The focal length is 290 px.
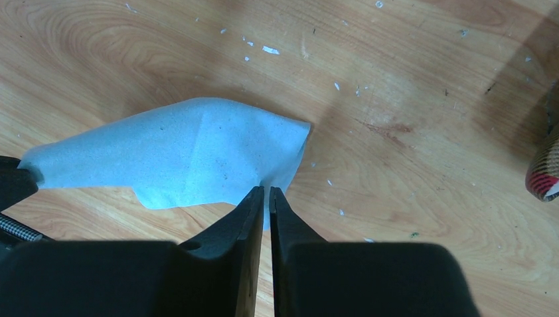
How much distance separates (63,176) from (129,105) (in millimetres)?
61

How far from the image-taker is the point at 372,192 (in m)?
0.16

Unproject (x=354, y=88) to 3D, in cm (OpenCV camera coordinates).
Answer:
(3.8, -3.5, 14.3)

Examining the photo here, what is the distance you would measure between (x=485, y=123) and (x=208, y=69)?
0.14 meters

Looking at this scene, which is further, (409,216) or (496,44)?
(409,216)

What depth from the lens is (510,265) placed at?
0.16 metres

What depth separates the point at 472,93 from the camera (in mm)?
134

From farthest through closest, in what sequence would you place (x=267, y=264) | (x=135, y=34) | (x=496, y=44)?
(x=267, y=264) → (x=135, y=34) → (x=496, y=44)

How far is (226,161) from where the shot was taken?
151 millimetres

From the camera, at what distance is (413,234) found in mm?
168

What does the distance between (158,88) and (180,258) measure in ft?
0.48

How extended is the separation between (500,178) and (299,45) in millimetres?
123

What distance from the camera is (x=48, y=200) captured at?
217 mm

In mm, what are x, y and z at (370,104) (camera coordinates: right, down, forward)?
(46, -28, 145)

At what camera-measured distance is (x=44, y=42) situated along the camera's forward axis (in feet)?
0.55

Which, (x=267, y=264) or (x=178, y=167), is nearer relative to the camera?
(x=178, y=167)

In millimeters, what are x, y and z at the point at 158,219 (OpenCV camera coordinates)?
(-86, 43, 202)

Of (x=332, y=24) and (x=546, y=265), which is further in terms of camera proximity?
(x=546, y=265)

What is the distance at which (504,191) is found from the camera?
0.15 meters

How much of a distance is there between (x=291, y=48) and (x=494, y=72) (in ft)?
0.31

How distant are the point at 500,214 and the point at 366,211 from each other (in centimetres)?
7.0

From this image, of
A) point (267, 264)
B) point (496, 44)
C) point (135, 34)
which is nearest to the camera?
point (496, 44)

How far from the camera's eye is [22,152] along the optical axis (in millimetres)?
204
